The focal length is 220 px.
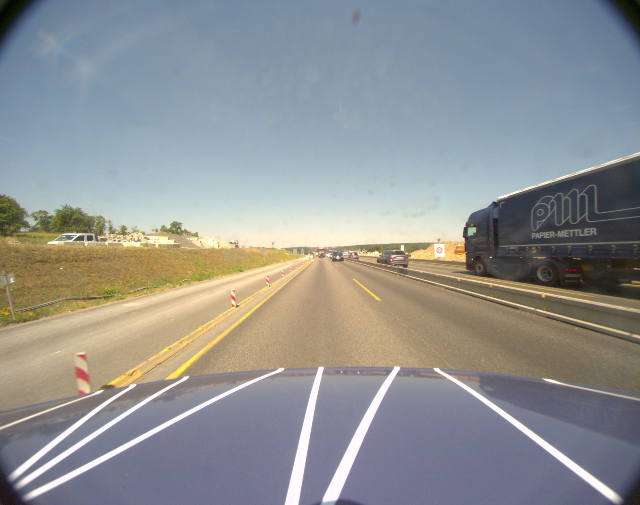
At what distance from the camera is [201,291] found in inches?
427

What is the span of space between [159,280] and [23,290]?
5.91 meters

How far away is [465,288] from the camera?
7571 millimetres

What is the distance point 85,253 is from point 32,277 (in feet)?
12.5

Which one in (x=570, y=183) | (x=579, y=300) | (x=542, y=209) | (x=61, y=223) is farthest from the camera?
(x=61, y=223)

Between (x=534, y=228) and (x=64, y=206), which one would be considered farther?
(x=64, y=206)

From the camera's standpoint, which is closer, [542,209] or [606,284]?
[606,284]

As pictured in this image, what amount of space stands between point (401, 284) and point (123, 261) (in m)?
17.3

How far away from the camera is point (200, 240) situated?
52010 mm

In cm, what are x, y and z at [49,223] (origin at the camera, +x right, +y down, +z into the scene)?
(-9682, -1110, 7997)

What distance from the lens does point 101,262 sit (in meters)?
13.3

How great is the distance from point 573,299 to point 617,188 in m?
3.42

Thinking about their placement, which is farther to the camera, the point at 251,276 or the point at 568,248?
the point at 251,276

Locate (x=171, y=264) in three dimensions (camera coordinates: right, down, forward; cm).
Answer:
(-1214, 79, 1823)

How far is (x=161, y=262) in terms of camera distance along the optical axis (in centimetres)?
1768

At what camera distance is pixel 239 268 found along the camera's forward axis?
2393 cm

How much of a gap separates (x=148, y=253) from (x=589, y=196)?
973 inches

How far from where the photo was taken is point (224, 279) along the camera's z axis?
15.9 meters

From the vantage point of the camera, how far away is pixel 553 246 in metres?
8.33

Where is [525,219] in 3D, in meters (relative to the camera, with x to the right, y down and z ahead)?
(8.60, -1.50, 9.48)

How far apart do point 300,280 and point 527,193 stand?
11543 mm

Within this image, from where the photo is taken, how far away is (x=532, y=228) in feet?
30.0

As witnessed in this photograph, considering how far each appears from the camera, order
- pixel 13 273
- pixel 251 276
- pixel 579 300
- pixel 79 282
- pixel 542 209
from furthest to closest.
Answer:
pixel 251 276
pixel 79 282
pixel 13 273
pixel 542 209
pixel 579 300
